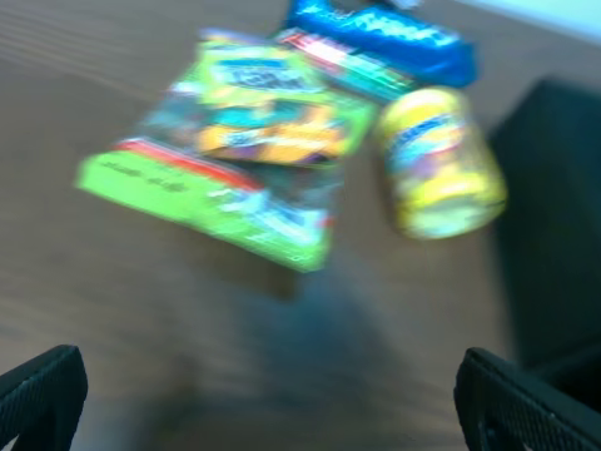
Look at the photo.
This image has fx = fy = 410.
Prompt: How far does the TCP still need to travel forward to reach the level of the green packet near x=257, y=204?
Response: It's 5.3 in.

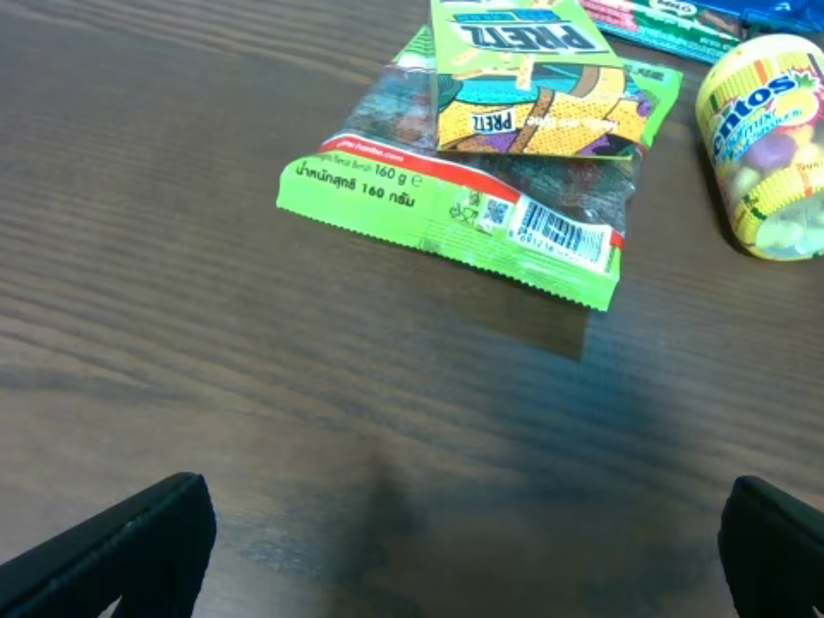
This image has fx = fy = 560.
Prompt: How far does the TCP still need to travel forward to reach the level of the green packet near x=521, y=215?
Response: It's 5.4 in.

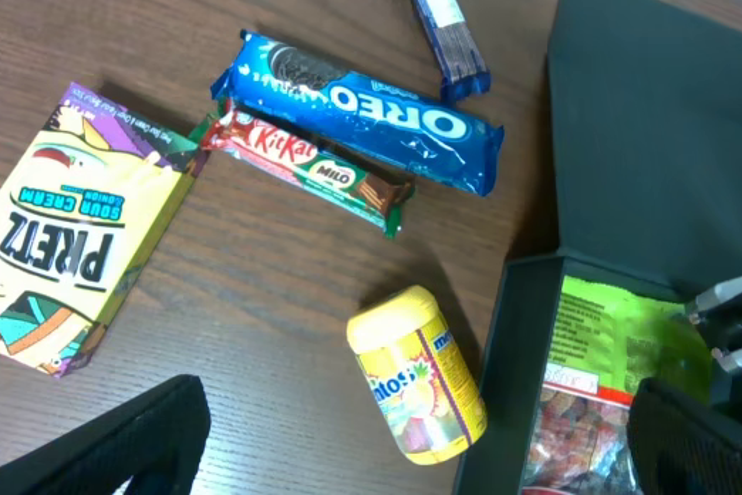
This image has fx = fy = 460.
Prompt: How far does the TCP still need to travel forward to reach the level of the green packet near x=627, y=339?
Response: It's 7.2 in.

